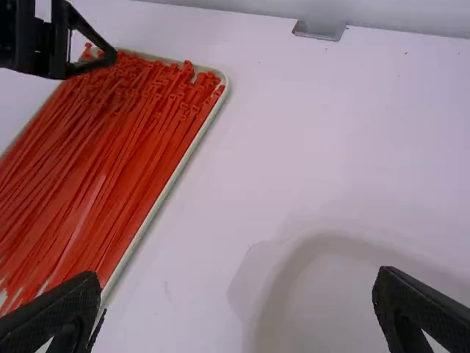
[request] I'm teleoperating. How do I nudge the gripper in its own frame to get to the white dish @ 323,295?
[reply] Shift 0.073 metres to the right, 0.120 metres down and 0.105 metres forward.
